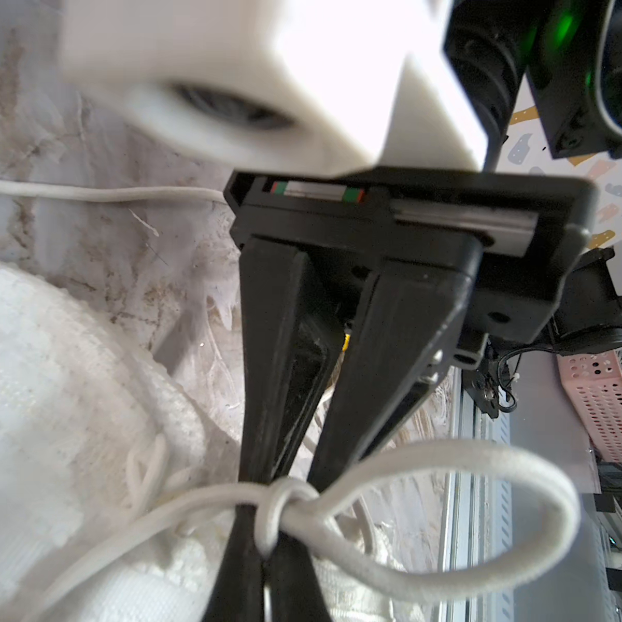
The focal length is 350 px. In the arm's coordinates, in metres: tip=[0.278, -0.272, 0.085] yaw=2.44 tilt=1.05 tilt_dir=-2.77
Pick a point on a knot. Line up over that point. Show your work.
Knot: pixel (278, 495)
Spot straight below the gripper: (266, 521)
Offset right in the image ≈ -0.009 m, after correcting for the viewing angle (in raw pixels, the point is right of the landing spot)
Offset up in the image ≈ 0.006 m
Image right, in the arm's axes = (cos(yaw), sin(yaw)) = (cos(2.44), sin(2.44)) = (-0.764, 0.645)
Image up, in the arm's axes = (-sin(yaw), cos(yaw)) = (-0.645, -0.764)
Move = offset right × image right + offset up × image up = -0.009 × (-0.764, 0.645) + 0.006 × (-0.645, -0.764) = (0.003, -0.010) m
New position = tip + move = (0.278, -0.272) + (0.003, -0.010) = (0.281, -0.282) m
Distance to move = √(0.003² + (-0.010)²) = 0.010 m
Lined up before moving (within 0.02 m)? 0.010 < 0.02, so yes
